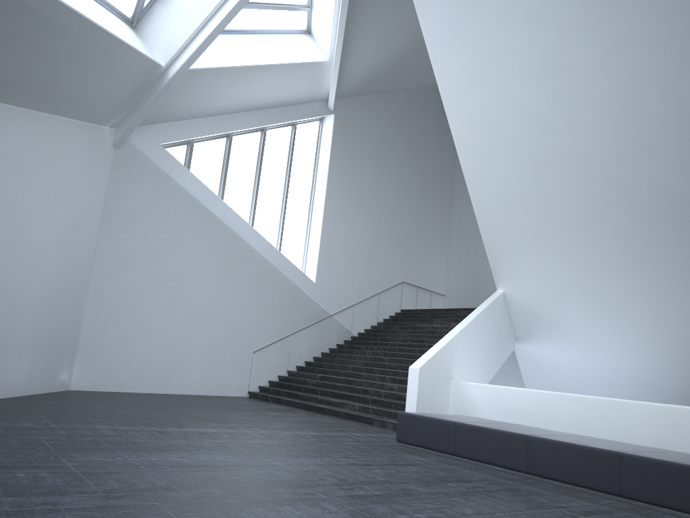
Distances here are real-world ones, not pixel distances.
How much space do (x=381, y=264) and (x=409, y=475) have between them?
52.0ft

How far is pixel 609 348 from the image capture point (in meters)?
15.0

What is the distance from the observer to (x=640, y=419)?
9.76m

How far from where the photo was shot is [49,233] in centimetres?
1109

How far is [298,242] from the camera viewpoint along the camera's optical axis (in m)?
19.8

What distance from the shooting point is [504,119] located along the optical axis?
12.3 metres

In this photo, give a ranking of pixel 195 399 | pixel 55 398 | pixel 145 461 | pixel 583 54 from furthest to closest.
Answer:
pixel 195 399
pixel 55 398
pixel 583 54
pixel 145 461

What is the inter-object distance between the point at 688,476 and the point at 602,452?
86 centimetres

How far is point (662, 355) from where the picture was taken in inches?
539

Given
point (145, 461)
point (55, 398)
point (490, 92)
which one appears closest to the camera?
point (145, 461)

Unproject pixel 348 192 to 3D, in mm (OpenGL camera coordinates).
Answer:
(106, 2329, -20965)

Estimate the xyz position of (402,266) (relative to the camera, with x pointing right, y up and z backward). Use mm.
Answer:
(2276, -280, -23608)

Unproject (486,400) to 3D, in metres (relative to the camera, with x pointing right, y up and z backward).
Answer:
(2.94, -2.92, -12.37)

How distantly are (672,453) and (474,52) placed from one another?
8080 mm

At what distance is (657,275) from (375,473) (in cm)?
833

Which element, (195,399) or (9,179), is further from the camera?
(195,399)

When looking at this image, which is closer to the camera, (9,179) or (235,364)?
(9,179)

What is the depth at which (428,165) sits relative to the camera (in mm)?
25388

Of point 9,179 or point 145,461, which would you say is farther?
point 9,179

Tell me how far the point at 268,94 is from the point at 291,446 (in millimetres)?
11634

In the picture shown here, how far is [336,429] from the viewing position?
10.8m

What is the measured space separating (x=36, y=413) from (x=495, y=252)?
11432mm

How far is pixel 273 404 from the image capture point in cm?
1529
